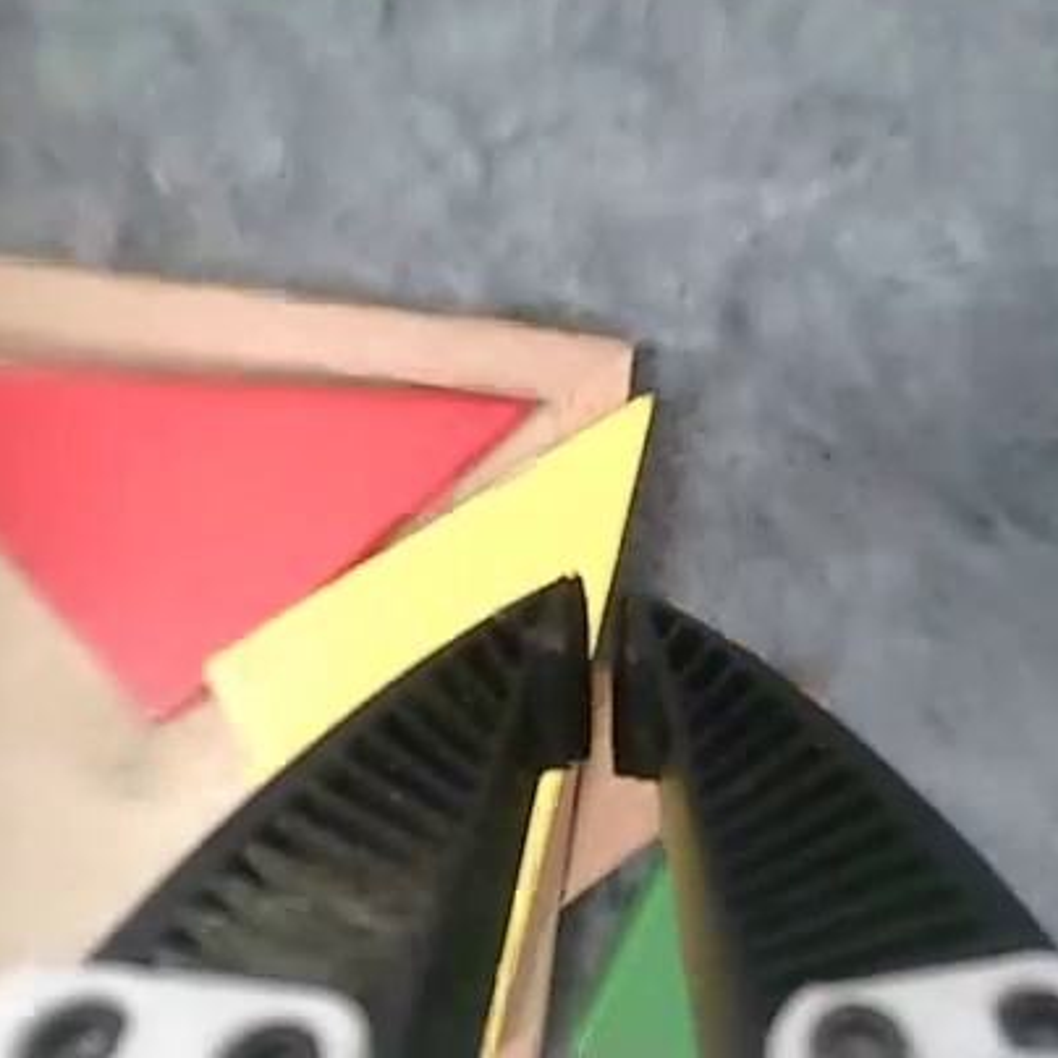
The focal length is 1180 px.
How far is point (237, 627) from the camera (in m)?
0.164
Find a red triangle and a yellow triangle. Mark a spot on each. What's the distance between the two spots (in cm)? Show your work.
Red triangle: pixel (171, 509), depth ≈ 16.4 cm
Yellow triangle: pixel (548, 522), depth ≈ 16.4 cm
Difference in the image plane ≈ 5.2 cm
Depth difference = 16.4 - 16.4 = 0.0 cm
Straight-line distance = sqrt(difference in the image plane^2 + depth difference^2) = sqrt(5.2^2 + 0.0^2) = 5.2 cm
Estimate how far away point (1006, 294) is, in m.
0.173
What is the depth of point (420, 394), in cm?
16.5
